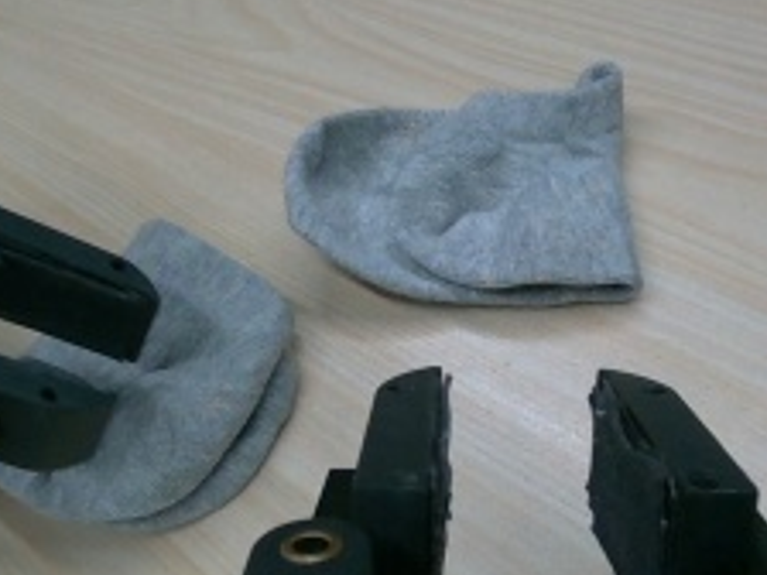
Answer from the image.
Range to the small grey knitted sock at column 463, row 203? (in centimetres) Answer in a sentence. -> In camera coordinates, the small grey knitted sock at column 463, row 203 has a depth of 20.8 centimetres.
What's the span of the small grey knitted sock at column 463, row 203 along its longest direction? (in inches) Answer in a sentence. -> The span of the small grey knitted sock at column 463, row 203 along its longest direction is 3.5 inches.
